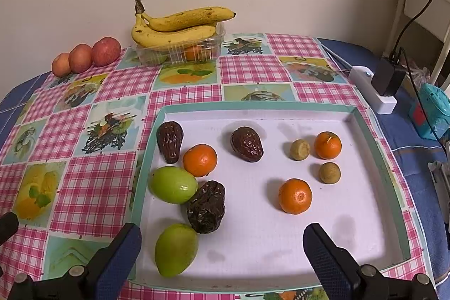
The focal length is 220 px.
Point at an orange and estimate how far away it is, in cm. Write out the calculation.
Position in the image: (295, 196)
Opposite edges: (295, 178), (295, 214)
Span in the image = 214 - 178 = 36 px
True span ≈ 3.7 cm
Depth = focal length * true span / span in the image = 220 * 3.7 / 36 = 22.6 cm
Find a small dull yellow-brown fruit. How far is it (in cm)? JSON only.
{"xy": [299, 148], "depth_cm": 25.2}
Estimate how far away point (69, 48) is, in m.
0.482
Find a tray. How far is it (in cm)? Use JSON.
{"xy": [254, 253], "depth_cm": 20.7}
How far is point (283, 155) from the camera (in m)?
0.272
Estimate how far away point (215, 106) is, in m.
0.299
